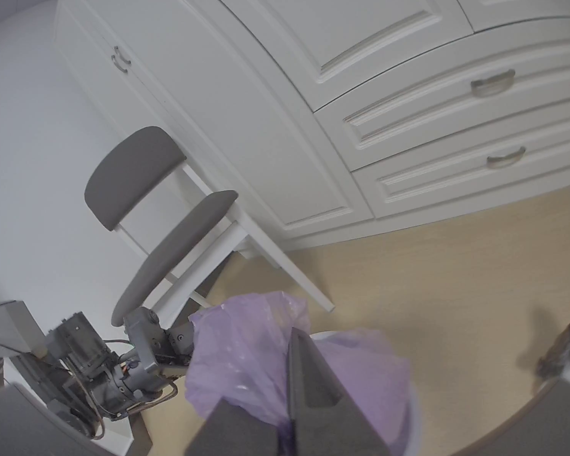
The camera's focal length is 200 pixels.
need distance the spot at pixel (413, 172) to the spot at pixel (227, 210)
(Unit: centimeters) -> 45.6 cm.
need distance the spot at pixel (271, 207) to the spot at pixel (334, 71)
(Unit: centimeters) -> 49.2 cm.
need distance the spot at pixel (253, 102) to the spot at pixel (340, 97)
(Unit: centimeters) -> 22.3 cm.
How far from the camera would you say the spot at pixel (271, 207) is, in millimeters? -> 735 mm.
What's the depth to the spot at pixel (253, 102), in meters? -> 0.459 m.
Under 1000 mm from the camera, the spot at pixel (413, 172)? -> Yes.
